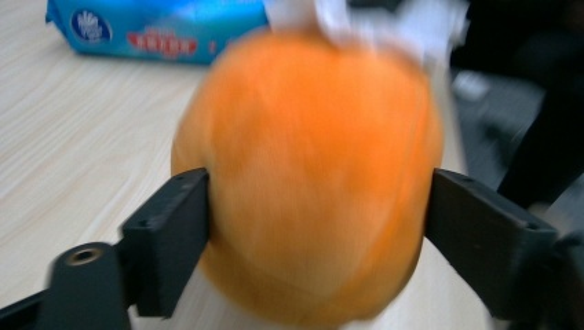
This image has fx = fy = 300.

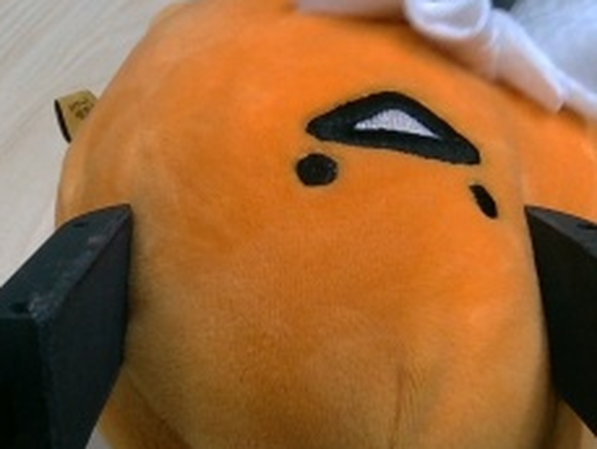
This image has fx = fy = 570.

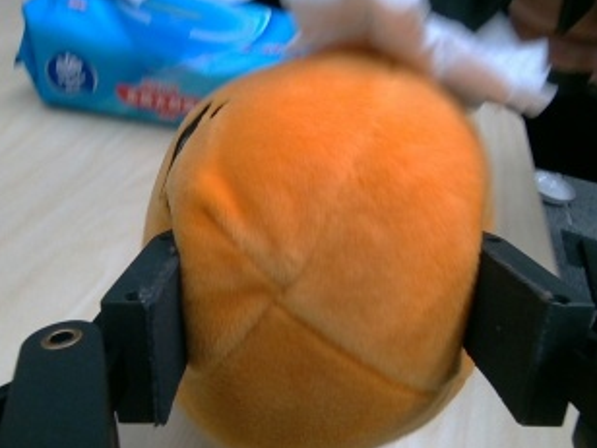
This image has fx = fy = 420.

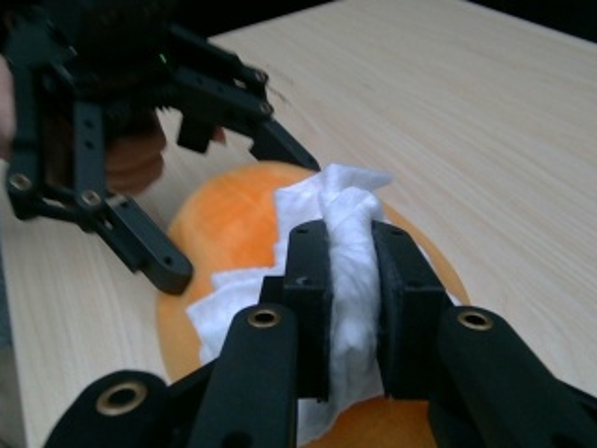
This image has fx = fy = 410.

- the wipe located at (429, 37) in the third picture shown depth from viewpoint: 3.9 in
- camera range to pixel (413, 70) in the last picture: 16.9 in
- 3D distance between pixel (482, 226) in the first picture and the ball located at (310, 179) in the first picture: 1.6 in
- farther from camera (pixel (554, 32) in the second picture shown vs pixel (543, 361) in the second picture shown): Pixel (554, 32) in the second picture shown
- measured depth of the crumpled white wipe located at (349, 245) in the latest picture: 3.7 in
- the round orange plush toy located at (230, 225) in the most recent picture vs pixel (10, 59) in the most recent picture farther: Pixel (10, 59) in the most recent picture
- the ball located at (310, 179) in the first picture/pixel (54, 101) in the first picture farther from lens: Pixel (54, 101) in the first picture
